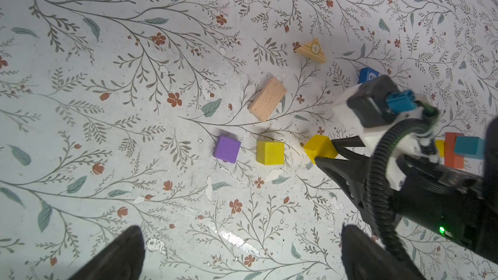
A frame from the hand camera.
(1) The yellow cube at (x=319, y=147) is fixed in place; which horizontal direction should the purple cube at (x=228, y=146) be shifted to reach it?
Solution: right
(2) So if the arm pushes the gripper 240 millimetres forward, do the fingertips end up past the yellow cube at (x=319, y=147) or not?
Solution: yes
